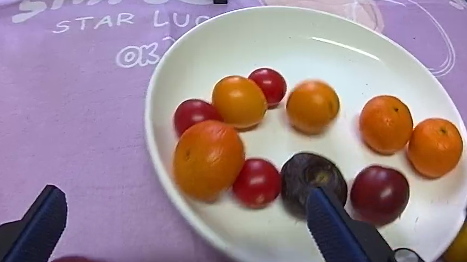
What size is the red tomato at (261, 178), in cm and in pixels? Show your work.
Real span: about 2.9 cm
Endpoints: (247, 207), (269, 162)
Apparent span = sqrt((269 - 247)^2 + (207 - 162)^2) = 50 px
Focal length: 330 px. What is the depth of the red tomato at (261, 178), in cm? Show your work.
Distance = focal length * real span / apparent span = 330 * 2.9 / 50 = 19.1 cm
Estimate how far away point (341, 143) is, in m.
0.229
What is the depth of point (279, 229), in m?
0.184
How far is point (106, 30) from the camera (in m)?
0.319
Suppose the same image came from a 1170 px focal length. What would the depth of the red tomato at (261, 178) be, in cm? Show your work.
Distance = focal length * real span / apparent span = 1170 * 2.9 / 50 = 67.9 cm
